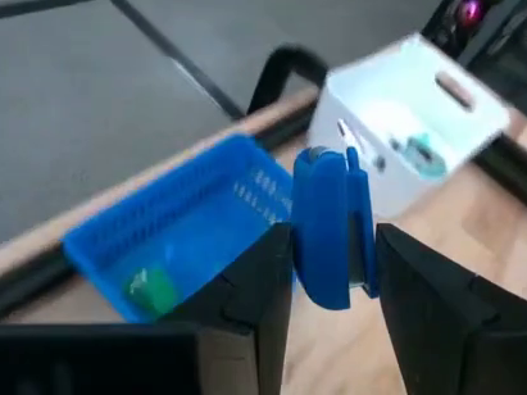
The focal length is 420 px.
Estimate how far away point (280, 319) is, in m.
0.078
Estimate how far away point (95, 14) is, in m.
1.689
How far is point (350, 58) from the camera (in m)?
2.127
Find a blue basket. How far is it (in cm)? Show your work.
Location: (181, 228)
Edge pixels: (95, 285), (283, 168)
Size in pixels = √((283 − 95)² + (285 − 168)²) = 221 px
Actual size ≈ 15.2 cm
Depth = focal length × actual size / size in pixels = 420 × 15.2 / 221 = 28.9 cm
